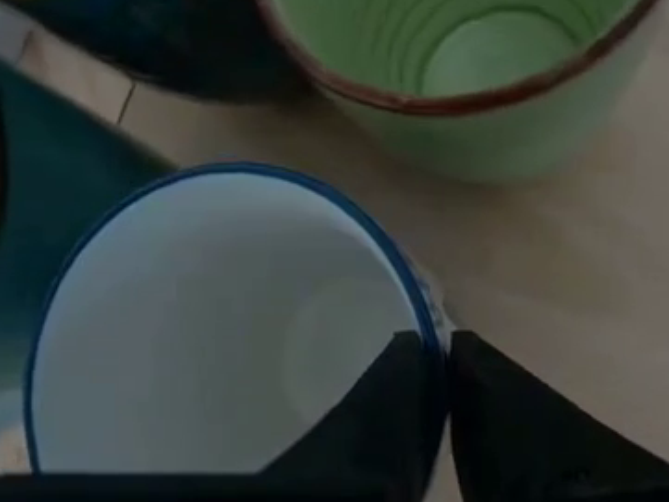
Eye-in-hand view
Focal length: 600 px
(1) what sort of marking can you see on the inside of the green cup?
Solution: rounded ridges or rings
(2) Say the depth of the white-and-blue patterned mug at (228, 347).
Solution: 6.7 inches
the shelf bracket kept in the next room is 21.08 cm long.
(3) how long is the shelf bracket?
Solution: 21.08 cm
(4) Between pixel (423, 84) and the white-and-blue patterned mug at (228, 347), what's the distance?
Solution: 4.4 inches
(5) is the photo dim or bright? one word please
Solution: dim
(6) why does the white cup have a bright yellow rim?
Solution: it doesn't, the white cup's rim is blue.
